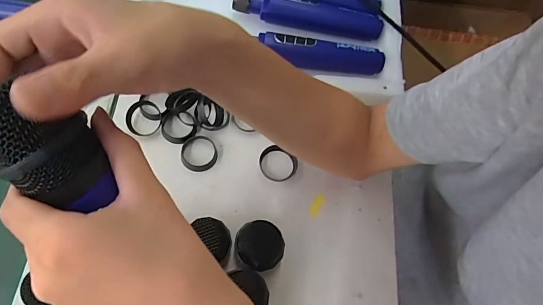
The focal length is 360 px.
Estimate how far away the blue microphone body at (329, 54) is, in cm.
43.7
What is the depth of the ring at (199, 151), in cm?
43.3
